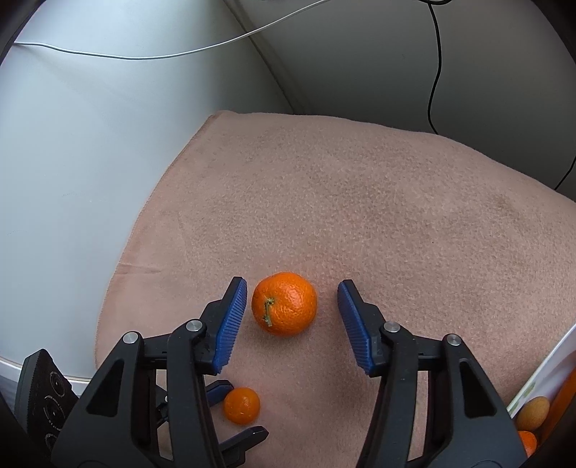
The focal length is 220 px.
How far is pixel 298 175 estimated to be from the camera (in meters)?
0.17

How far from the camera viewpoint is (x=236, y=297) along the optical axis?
101 mm

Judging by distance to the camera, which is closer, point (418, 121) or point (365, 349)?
point (365, 349)

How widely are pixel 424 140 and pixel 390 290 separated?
11.0 cm

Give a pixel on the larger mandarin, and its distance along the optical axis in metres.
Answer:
(284, 309), 0.107 metres

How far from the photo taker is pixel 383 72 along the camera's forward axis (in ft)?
0.70

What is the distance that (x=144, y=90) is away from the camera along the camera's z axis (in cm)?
18.2

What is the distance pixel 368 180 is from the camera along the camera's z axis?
141 millimetres

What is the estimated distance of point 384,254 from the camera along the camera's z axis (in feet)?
0.39

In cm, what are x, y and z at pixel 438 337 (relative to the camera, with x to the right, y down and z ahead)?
(8.1, 5.9, 8.9)

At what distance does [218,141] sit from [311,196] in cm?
14.6

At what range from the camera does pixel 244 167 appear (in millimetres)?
197

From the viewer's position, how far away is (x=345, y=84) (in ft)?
0.88

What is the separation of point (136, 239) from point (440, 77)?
415 mm

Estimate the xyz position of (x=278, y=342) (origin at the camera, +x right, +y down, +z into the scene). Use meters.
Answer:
(-0.007, 0.073, 0.127)

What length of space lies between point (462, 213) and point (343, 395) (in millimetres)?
129

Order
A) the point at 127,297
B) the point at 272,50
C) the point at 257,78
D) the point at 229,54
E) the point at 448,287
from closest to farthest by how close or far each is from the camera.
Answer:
the point at 448,287 < the point at 127,297 < the point at 229,54 < the point at 272,50 < the point at 257,78

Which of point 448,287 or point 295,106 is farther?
point 295,106
